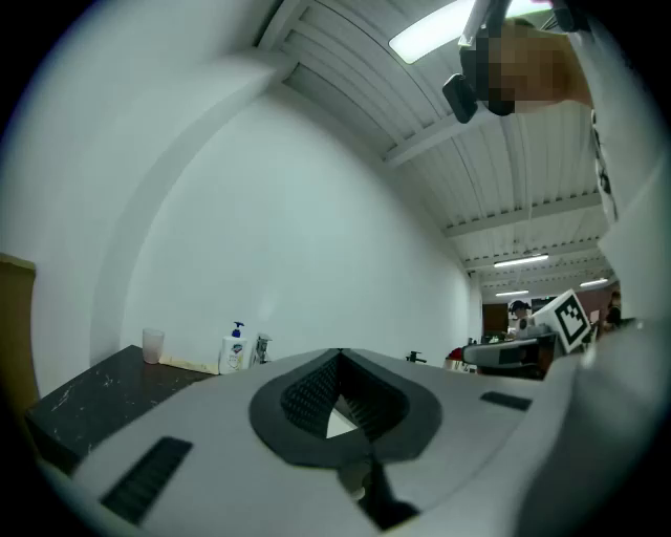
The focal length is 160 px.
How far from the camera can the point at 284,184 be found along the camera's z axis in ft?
2.54

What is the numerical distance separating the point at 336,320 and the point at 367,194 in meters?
0.97

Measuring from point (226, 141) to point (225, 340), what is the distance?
94.3cm

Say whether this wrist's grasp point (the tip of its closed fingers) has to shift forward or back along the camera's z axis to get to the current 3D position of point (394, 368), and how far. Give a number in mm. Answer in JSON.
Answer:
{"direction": "back", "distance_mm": 36}

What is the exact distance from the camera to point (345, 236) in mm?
979

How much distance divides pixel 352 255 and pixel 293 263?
0.40 m

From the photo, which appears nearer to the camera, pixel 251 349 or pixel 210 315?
pixel 210 315

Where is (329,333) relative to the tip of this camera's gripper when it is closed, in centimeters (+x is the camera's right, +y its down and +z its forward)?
(-4.2, 29.7, 70.6)

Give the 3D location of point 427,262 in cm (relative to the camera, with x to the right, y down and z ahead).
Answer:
(105.1, -6.3, 167.7)

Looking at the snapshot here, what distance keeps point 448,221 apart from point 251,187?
2704 mm

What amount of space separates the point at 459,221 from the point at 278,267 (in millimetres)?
2740

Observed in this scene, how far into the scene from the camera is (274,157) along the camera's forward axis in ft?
2.47

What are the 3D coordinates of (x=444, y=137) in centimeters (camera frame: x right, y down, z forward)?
(97.6, -118.1, 102.0)

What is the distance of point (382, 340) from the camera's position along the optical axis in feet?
3.46

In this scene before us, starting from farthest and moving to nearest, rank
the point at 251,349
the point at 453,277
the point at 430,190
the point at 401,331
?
1. the point at 453,277
2. the point at 430,190
3. the point at 401,331
4. the point at 251,349

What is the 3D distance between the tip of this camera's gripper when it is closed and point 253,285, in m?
0.63

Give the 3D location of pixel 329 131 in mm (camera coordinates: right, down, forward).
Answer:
(-52, -1116, 1054)

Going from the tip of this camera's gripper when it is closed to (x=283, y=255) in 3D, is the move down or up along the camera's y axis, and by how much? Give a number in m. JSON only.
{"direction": "up", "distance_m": 0.114}

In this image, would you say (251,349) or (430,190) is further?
(430,190)

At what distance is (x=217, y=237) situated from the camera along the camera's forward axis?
1.845ft

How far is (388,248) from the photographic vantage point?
4.062 ft

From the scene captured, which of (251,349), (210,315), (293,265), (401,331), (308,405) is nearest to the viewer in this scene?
(308,405)

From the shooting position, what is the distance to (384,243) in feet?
3.97

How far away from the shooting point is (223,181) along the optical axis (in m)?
0.59

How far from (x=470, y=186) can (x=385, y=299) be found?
1.87 metres

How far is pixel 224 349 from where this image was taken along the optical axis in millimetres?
458

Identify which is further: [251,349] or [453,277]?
[453,277]
